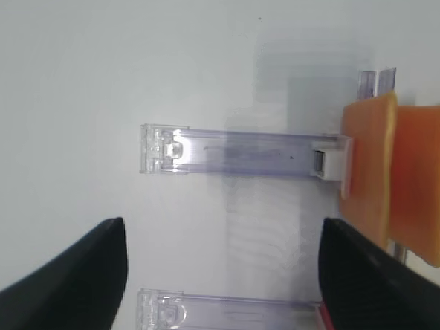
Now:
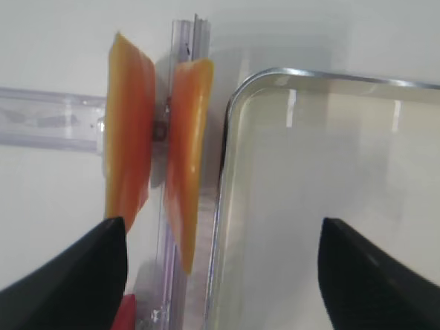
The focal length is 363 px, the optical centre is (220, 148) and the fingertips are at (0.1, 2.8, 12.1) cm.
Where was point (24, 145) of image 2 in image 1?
[239, 175]
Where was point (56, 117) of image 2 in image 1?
[265, 152]
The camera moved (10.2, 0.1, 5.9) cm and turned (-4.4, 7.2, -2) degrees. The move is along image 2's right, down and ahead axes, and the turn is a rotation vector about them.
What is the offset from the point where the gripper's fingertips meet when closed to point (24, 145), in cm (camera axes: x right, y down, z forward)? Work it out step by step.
Match in image 1: (239, 175)
Lens distortion: small
Without the rotation = (239, 175) rotated by (4.4, -7.2, 2) degrees = (193, 147)
Shift in x = 193 − 24 = 169 px
Pixels from centre = 193 − 220 = -27 px
Depth = (focal length × move right − pixels from centre × move ahead) ÷ shift = (363 × 10.2 − (-27) × 5.9) ÷ 169 = (3702.6 − (-159.3)) ÷ 169 = 3861.9 ÷ 169 = 22.9 cm
Right of the camera = (x − centre x) × depth ÷ focal length = (24 − 220) × 22.9 ÷ 363 = -12.4 cm
Down from the camera = (y − centre y) × depth ÷ focal length = (145 − 148) × 22.9 ÷ 363 = -0.2 cm
From the fingertips = (right, down, depth) − fingertips = (-12.4, -0.2, 22.9) − (0.1, 2.8, 12.1) = (-12.5, -3.0, 10.8) cm
Is that point where the fingertips would close? no
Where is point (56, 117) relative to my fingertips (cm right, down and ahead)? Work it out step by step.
Match in image 1: (265, 152)
Lens distortion: small
Without the rotation = (265, 152) rotated by (4.4, -7.2, 2) degrees = (220, 125)
Shift in x = 220 − 56 = 164 px
Pixels from centre = 220 − 220 = 0 px
Depth = (focal length × move right − pixels from centre × move ahead) ÷ shift = (363 × 10.2 − 0 × 5.9) ÷ 164 = (3702.6 − 0) ÷ 164 = 3702.6 ÷ 164 = 22.6 cm
Right of the camera = (x − centre x) × depth ÷ focal length = (56 − 220) × 22.6 ÷ 363 = -10.2 cm
Down from the camera = (y − centre y) × depth ÷ focal length = (117 − 148) × 22.6 ÷ 363 = -1.9 cm
From the fingertips = (right, down, depth) − fingertips = (-10.2, -1.9, 22.6) − (0.1, 2.8, 12.1) = (-10.3, -4.7, 10.5) cm
Is that point where the fingertips would close? no
